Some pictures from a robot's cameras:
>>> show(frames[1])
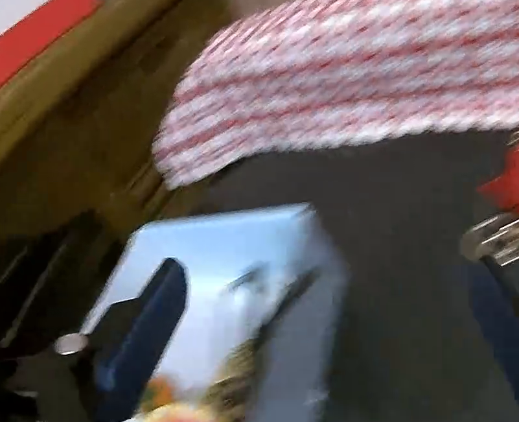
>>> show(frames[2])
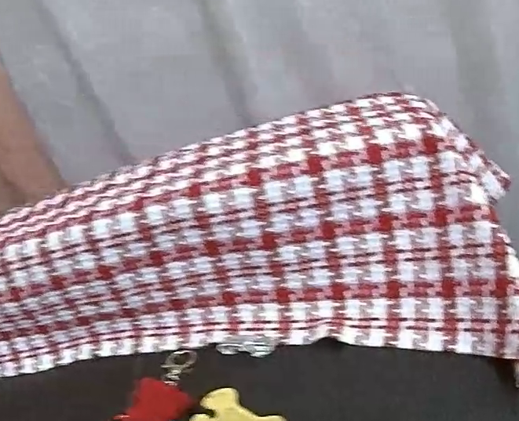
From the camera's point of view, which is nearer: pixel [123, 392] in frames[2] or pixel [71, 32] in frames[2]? pixel [123, 392] in frames[2]
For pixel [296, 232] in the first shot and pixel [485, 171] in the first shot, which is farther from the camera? pixel [485, 171] in the first shot
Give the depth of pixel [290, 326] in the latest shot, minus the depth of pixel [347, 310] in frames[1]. 10.1 centimeters
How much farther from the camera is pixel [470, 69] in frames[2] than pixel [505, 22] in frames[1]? 57.8 centimeters
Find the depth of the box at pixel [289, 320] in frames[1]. 20.2 centimeters
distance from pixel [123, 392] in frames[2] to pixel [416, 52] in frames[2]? 73.3 centimeters
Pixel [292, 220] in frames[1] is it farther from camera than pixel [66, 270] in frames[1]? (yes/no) no
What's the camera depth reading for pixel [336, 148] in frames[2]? 32.8 centimeters
